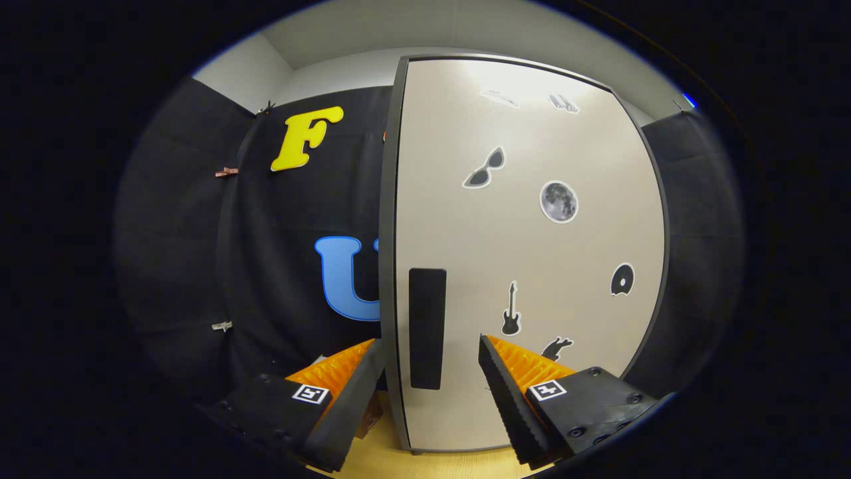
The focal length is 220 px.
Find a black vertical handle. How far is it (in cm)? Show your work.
Location: (427, 280)
Edges: (409, 328), (444, 329)
Span in the image = √((444 - 409)² + (329 - 328)²) = 35 px
Physical span ≈ 3.2 cm
Distance from the camera = focal length · physical span / span in the image = 220 · 3.2 / 35 = 20.1 cm
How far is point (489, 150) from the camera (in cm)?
18.2
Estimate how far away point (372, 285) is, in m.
0.60
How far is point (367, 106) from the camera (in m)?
0.60
